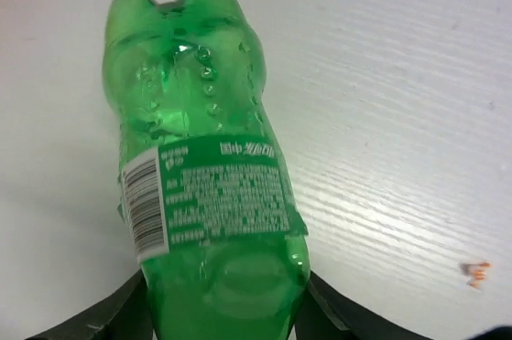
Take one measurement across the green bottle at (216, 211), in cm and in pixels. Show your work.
Real size ≈ 5.0 cm
Opposite edges: (132, 233), (292, 193)
Size in the image = √((292 - 132)² + (233 - 193)²) = 165 px
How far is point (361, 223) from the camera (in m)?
0.178
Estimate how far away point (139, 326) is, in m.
0.110
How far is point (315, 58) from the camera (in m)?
0.181
